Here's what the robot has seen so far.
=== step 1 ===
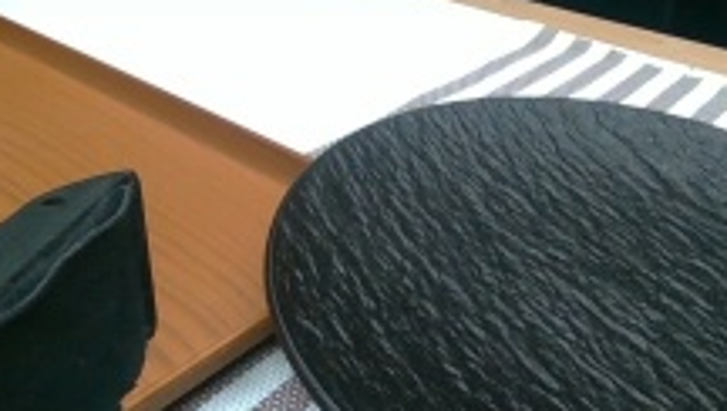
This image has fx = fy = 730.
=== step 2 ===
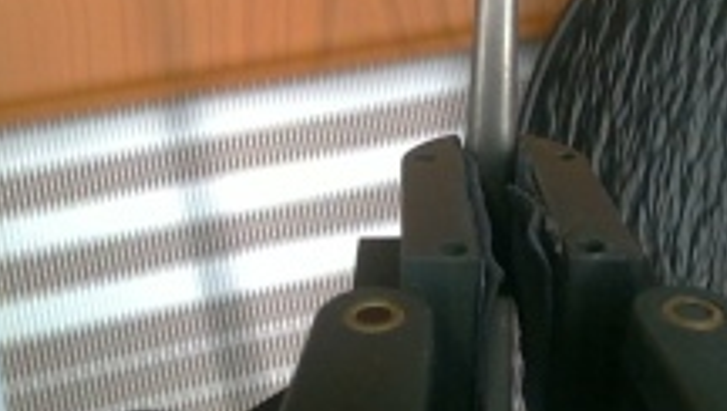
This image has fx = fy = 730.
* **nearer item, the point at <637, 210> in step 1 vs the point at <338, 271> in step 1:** The point at <338, 271> in step 1.
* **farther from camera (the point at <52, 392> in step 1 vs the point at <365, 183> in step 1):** The point at <365, 183> in step 1.
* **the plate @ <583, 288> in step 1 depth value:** 223mm.
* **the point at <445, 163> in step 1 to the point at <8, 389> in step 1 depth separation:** 203mm.
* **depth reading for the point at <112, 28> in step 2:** 207mm.
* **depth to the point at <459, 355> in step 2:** 77mm.
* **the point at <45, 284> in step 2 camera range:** 211mm.
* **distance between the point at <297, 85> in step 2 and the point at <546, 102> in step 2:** 72mm.
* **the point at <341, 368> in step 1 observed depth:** 180mm.
